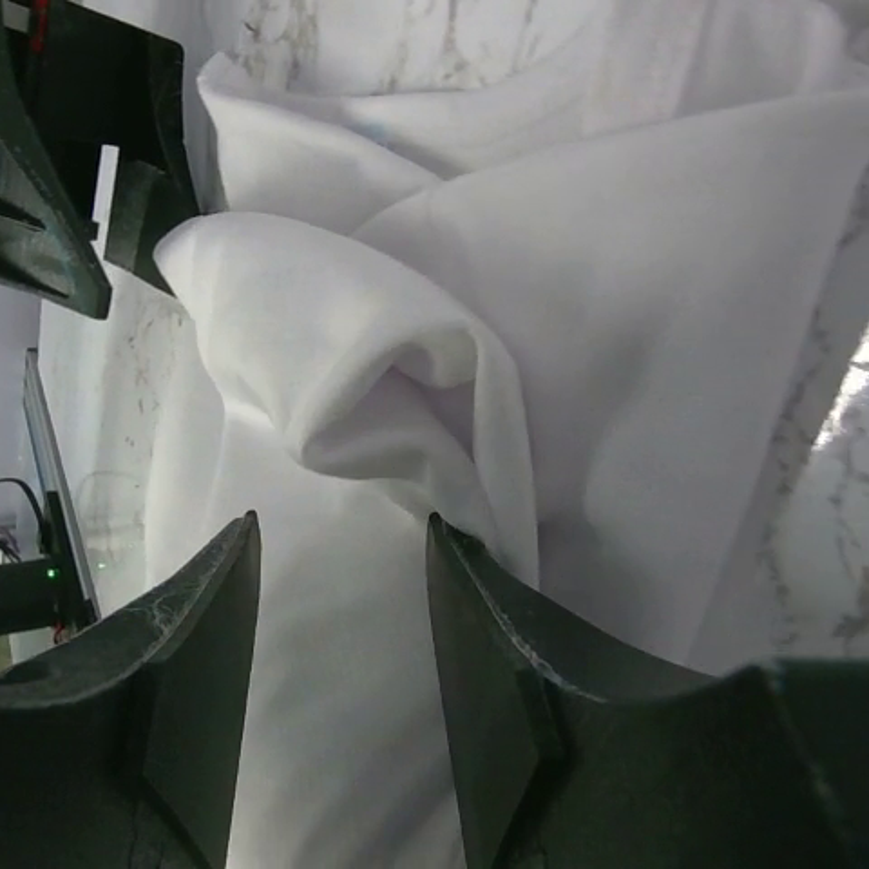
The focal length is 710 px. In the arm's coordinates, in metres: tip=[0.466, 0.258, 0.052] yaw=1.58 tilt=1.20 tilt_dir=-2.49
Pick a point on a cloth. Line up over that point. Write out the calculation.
Cloth: pixel (509, 306)
Going straight down, the gripper lands at: (481, 519)
Error right in the picture ≈ 0.015 m
Error up in the picture ≈ 0.048 m
Picture right, in the arm's axes = (cos(yaw), sin(yaw)) = (cos(1.58), sin(1.58)) = (-0.009, 1.000)
Picture up, in the arm's axes = (-sin(yaw), cos(yaw)) = (-1.000, -0.009)
Move = error right · picture right + error up · picture up = 0.015 · (-0.009, 1.000) + 0.048 · (-1.000, -0.009) = (-0.048, 0.015) m
Goal = tip + move = (0.466, 0.258) + (-0.048, 0.015) = (0.418, 0.273) m
Distance to move = √((-0.048)² + 0.015²) = 0.050 m
Lined up already (within 0.02 m)? 0.050 ≥ 0.02, so no
